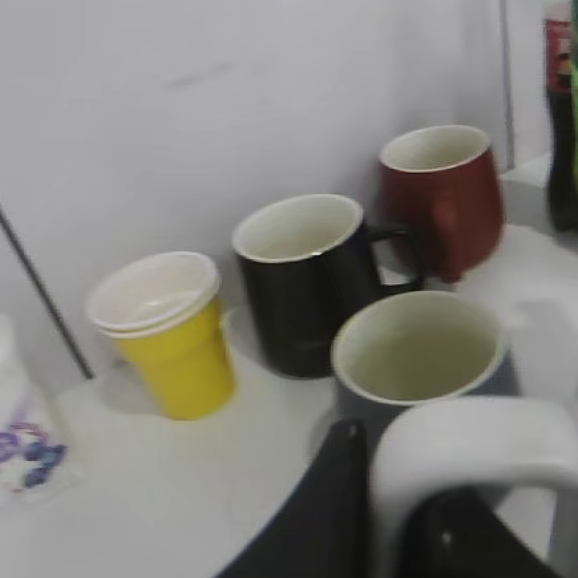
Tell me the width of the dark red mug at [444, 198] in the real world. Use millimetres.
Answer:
89 millimetres
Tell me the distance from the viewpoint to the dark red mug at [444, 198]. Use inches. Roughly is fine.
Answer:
17 inches
